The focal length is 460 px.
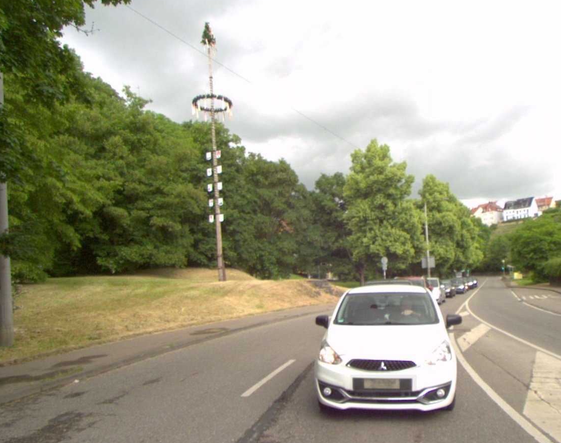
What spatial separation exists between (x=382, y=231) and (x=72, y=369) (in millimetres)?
37247

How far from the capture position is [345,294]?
31375mm

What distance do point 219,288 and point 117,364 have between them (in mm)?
18100

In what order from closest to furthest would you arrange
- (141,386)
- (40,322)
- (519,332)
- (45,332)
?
1. (141,386)
2. (519,332)
3. (45,332)
4. (40,322)

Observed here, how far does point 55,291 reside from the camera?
2378cm

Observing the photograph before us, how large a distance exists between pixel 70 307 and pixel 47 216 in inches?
423

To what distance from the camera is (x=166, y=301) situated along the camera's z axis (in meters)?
21.6

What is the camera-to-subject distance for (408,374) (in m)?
4.45

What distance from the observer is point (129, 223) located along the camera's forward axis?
1489 inches

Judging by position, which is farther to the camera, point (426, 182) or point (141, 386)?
point (426, 182)

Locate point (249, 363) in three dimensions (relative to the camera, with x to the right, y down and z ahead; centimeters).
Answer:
(-61, 299, 953)

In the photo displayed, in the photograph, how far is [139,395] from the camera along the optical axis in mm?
7262

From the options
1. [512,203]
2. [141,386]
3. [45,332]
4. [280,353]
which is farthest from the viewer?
[512,203]

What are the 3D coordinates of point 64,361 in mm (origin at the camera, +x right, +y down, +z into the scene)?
(-4606, 3083, 10419)

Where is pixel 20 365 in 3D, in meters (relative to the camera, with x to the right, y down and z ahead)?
(-5.15, 2.95, 9.79)

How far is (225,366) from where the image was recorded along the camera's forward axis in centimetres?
927

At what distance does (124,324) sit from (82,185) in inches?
448

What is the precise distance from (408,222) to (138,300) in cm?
2849

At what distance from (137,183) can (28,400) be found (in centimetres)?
3285

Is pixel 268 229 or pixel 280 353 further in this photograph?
pixel 268 229

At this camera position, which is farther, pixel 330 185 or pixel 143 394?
pixel 330 185

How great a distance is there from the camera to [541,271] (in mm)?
45577

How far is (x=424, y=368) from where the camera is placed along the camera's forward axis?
4481 mm
